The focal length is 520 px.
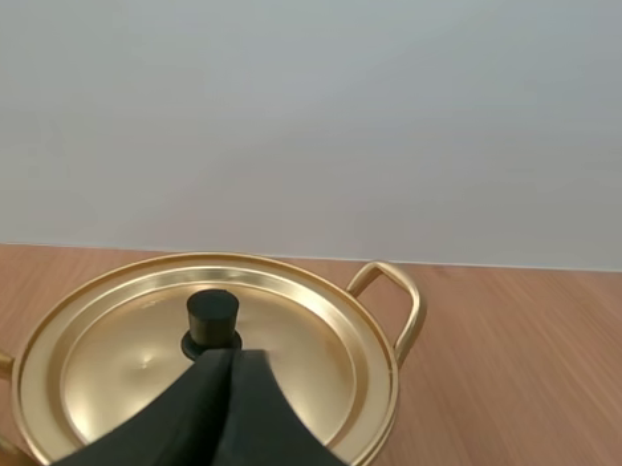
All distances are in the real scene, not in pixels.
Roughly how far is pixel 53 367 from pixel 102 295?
4.9 cm

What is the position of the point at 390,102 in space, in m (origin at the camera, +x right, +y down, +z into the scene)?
(0.060, -0.099, 0.397)

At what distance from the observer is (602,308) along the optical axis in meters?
0.438

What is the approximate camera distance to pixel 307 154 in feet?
1.348

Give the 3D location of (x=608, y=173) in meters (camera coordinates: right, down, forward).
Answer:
(0.255, -0.051, 0.451)

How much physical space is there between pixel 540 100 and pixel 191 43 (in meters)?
0.269

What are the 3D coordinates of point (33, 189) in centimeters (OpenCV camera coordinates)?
(-21.9, -3.5, 39.9)

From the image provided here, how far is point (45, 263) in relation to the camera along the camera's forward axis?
0.397 meters

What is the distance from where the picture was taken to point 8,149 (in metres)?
0.380

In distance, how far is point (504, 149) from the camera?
1.404 ft

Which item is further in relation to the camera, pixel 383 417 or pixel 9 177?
pixel 9 177

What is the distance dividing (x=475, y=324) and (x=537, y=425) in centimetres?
9.7

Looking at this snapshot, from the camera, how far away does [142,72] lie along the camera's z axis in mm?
364

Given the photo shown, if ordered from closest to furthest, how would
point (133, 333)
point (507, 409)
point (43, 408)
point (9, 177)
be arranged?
point (43, 408) < point (133, 333) < point (507, 409) < point (9, 177)

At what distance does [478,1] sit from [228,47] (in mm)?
178

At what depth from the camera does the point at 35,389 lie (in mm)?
202

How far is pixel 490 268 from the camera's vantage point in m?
0.472

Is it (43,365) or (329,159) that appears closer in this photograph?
(43,365)

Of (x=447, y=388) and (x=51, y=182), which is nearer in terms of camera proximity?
(x=447, y=388)

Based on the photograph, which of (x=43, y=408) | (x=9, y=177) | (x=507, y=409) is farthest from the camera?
(x=9, y=177)

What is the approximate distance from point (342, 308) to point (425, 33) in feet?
0.709

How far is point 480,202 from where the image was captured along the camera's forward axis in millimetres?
452

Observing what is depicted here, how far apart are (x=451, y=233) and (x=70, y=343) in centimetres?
33.5
